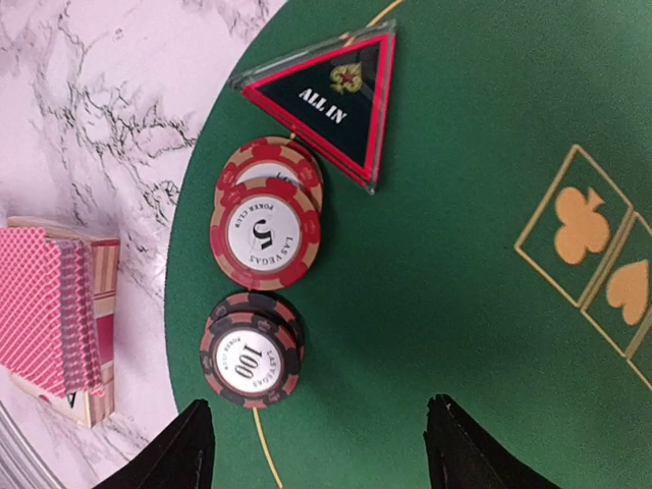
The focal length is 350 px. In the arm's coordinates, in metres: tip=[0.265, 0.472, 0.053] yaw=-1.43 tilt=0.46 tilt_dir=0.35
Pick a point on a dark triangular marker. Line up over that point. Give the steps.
Dark triangular marker: pixel (324, 91)
Spot straight below the gripper: (330, 374)
Gap right in the picture ≈ -0.001 m
Gap up in the picture ≈ 0.108 m
Picture right, in the arm's axes = (cos(yaw), sin(yaw)) = (cos(-1.43), sin(-1.43)) = (0.140, -0.990)
Picture up, in the arm's axes = (-sin(yaw), cos(yaw)) = (0.990, 0.140)
Move = gap right * picture right + gap up * picture up = -0.001 * (0.140, -0.990) + 0.108 * (0.990, 0.140) = (0.107, 0.016) m
New position = tip + move = (0.265, 0.472) + (0.107, 0.016) = (0.372, 0.488) m
Distance to move = sqrt(0.107^2 + 0.016^2) = 0.108 m
Lined up before the move (within 0.02 m)? 0.108 >= 0.02, so no
